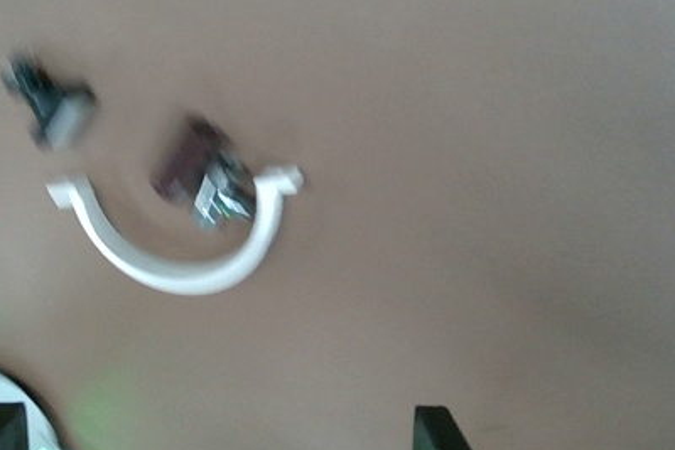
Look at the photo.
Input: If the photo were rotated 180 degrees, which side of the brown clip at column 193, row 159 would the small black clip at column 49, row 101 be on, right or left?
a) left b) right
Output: b)
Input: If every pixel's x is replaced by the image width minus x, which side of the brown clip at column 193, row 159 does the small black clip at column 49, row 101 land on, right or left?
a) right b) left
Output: a)
